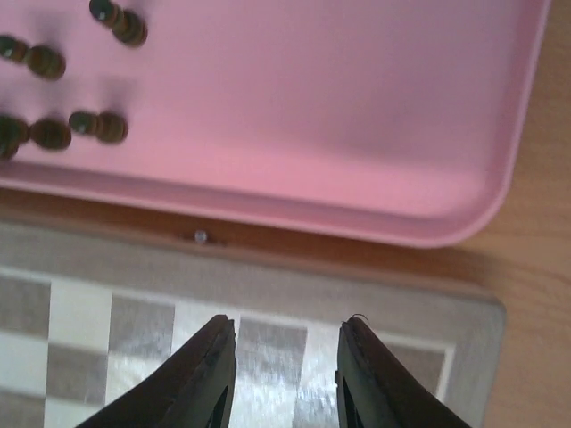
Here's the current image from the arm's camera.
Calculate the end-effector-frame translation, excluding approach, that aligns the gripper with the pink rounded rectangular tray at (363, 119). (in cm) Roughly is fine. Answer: right: 3 cm; up: 4 cm
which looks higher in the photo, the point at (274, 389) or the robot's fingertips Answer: the robot's fingertips
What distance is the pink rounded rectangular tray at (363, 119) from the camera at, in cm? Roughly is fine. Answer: 16 cm
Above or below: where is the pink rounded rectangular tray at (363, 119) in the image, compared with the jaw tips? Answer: above
